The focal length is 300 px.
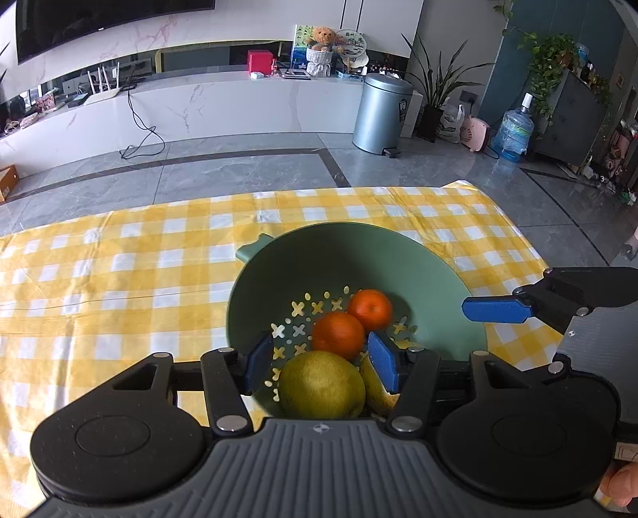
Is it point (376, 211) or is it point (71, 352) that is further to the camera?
point (376, 211)

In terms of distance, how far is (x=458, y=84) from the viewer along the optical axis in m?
1.427

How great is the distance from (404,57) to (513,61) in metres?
1.040

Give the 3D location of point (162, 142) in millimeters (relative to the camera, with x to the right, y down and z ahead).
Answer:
(-830, -650, 1307)

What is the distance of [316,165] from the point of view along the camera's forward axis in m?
1.300

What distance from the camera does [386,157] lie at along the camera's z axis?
1466mm

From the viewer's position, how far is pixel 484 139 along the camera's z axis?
1714mm

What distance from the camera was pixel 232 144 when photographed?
4.429ft

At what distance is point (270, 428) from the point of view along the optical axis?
0.059 meters

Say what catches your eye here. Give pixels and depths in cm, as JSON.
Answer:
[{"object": "green colander", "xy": [419, 279], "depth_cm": 27.4}, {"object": "yellow checked cloth", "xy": [119, 279], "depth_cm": 28.4}, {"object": "yellow-green pear", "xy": [321, 385], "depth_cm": 18.6}]

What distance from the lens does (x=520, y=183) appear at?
1.661m

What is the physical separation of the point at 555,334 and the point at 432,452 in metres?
0.405

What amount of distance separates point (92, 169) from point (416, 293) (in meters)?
1.584

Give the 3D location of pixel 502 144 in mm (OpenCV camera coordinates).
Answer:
(1443, -972, 1895)

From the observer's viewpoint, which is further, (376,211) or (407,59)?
(407,59)

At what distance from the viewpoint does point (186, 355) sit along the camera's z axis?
0.246 m

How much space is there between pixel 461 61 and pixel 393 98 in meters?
0.990
